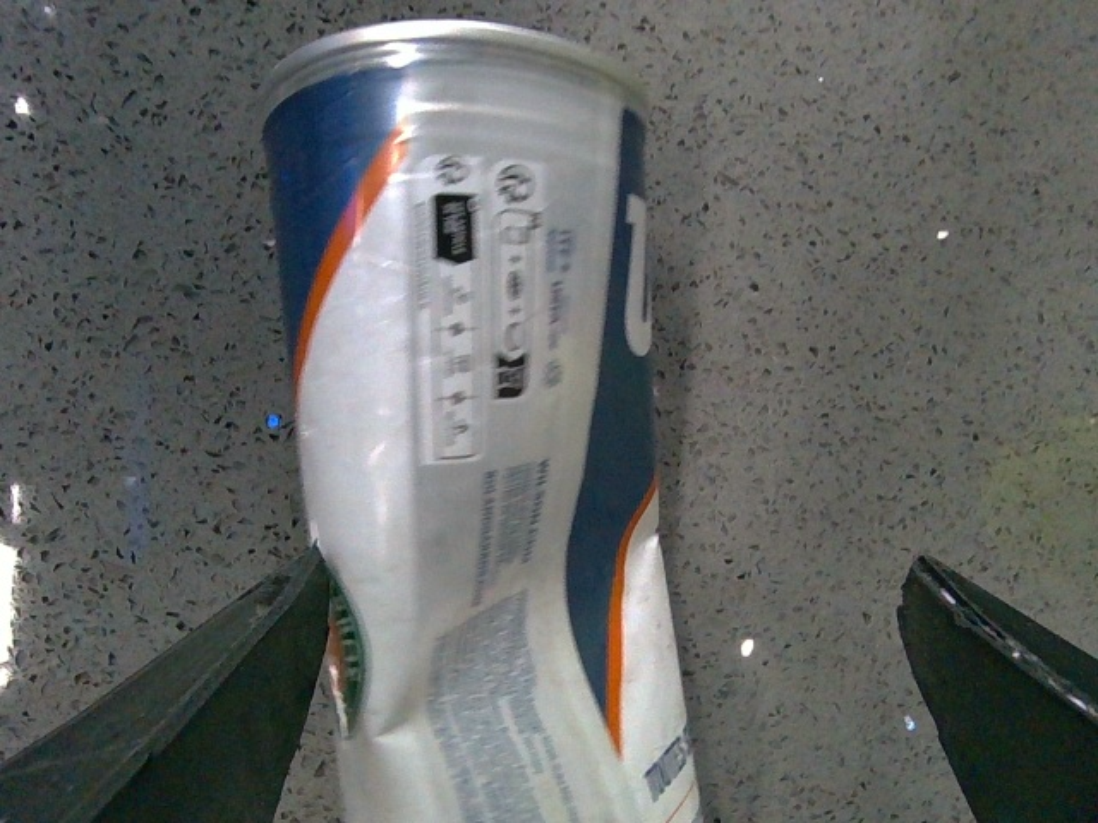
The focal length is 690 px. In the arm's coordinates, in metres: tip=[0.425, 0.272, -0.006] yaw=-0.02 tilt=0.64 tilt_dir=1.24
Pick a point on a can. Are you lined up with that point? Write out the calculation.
Can: pixel (455, 163)
Going straight down, the gripper lands at: (569, 557)
Offset right in the image: about -0.024 m
Offset up in the image: about 0.057 m
Image right, in the arm's axes = (cos(yaw), sin(yaw)) = (cos(-0.02), sin(-0.02)) = (1.000, -0.020)
Image up, in the arm's axes = (-sin(yaw), cos(yaw)) = (0.020, 1.000)
Move = offset right * image right + offset up * image up = -0.024 * (1.000, -0.020) + 0.057 * (0.020, 1.000) = (-0.023, 0.057) m
Target = tip + move = (0.425, 0.272) + (-0.023, 0.057) = (0.402, 0.329) m
Distance to move = sqrt((-0.023)^2 + 0.057^2) = 0.061 m
Lined up (within 0.02 m)? 0.061 >= 0.02, so no
